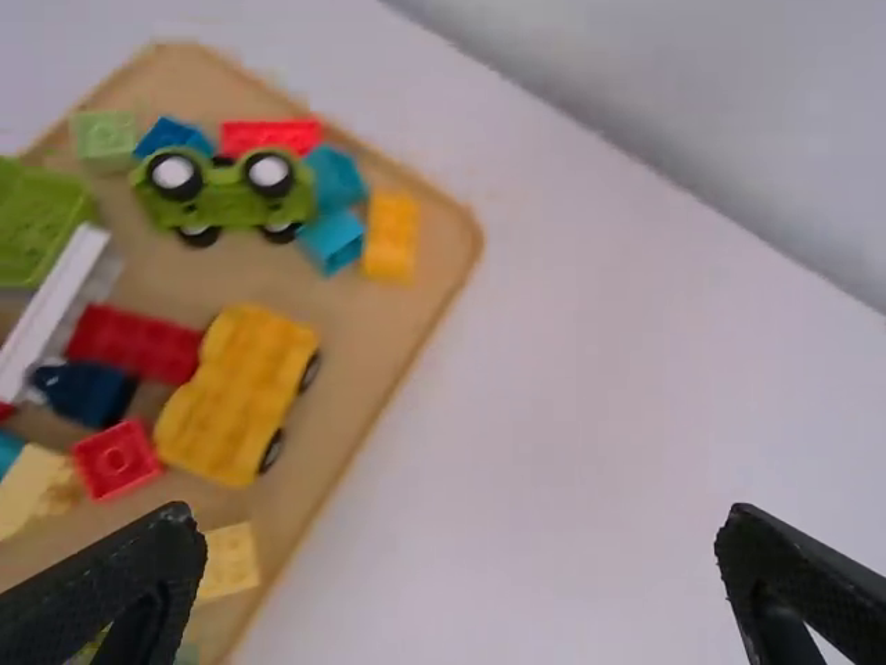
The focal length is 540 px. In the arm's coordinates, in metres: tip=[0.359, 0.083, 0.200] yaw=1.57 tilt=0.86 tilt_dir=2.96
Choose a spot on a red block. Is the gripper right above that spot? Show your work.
Red block: pixel (134, 342)
Where the gripper would land: (373, 548)
Gap right in the picture: about -0.135 m
Gap up in the picture: about 0.101 m
Picture right, in the arm's axes = (cos(yaw), sin(yaw)) = (cos(1.57), sin(1.57)) = (0.001, 1.000)
Picture up, in the arm's axes = (-sin(yaw), cos(yaw)) = (-1.000, 0.001)
Move = gap right * picture right + gap up * picture up = -0.135 * (0.001, 1.000) + 0.101 * (-1.000, 0.001) = (-0.101, -0.135) m
New position = tip + move = (0.359, 0.083) + (-0.101, -0.135) = (0.258, -0.052) m
Distance to move = sqrt((-0.101)^2 + (-0.135)^2) = 0.169 m
Lined up (within 0.02 m)? 0.169 >= 0.02, so no
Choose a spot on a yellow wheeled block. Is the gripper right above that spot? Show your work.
Yellow wheeled block: pixel (236, 395)
Where the gripper would land: (373, 548)
Gap right in the picture: about -0.079 m
Gap up in the picture: about 0.076 m
Picture right, in the arm's axes = (cos(yaw), sin(yaw)) = (cos(1.57), sin(1.57)) = (0.001, 1.000)
Picture up, in the arm's axes = (-sin(yaw), cos(yaw)) = (-1.000, 0.001)
Move = gap right * picture right + gap up * picture up = -0.079 * (0.001, 1.000) + 0.076 * (-1.000, 0.001) = (-0.076, -0.079) m
New position = tip + move = (0.359, 0.083) + (-0.076, -0.079) = (0.283, 0.004) m
Distance to move = sqrt((-0.076)^2 + (-0.079)^2) = 0.110 m
Lined up (within 0.02 m)? 0.110 >= 0.02, so no
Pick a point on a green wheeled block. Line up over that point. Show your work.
Green wheeled block: pixel (222, 197)
Where the gripper would land: (373, 548)
Gap right in the picture: about -0.097 m
Gap up in the picture: about 0.180 m
Picture right, in the arm's axes = (cos(yaw), sin(yaw)) = (cos(1.57), sin(1.57)) = (0.001, 1.000)
Picture up, in the arm's axes = (-sin(yaw), cos(yaw)) = (-1.000, 0.001)
Move = gap right * picture right + gap up * picture up = -0.097 * (0.001, 1.000) + 0.180 * (-1.000, 0.001) = (-0.180, -0.097) m
New position = tip + move = (0.359, 0.083) + (-0.180, -0.097) = (0.179, -0.014) m
Distance to move = sqrt((-0.180)^2 + (-0.097)^2) = 0.204 m
Already lined up (within 0.02 m)? 0.204 >= 0.02, so no
